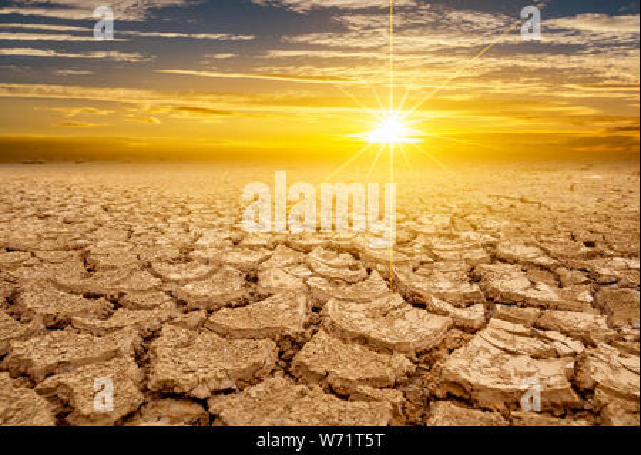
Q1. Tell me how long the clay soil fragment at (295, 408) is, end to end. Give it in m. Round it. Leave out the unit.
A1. 0.20

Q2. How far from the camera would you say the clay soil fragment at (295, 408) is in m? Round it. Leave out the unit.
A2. 0.50

